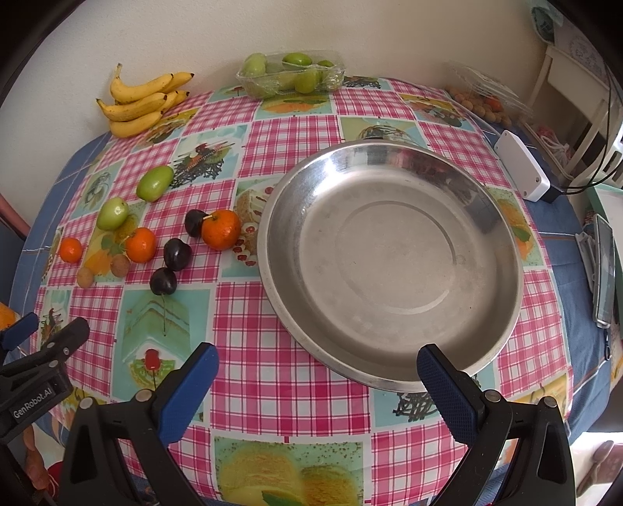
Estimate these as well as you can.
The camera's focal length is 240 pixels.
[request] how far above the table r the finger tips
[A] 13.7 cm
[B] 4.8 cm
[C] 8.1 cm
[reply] [B]
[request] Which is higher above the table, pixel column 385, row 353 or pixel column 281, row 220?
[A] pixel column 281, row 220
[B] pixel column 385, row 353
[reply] [A]
